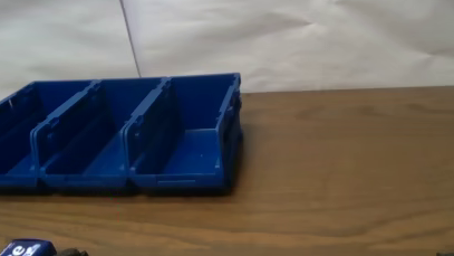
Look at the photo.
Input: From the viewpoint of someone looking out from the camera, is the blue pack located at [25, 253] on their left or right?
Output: Left.
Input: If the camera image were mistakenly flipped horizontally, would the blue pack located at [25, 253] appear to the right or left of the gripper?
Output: Right.
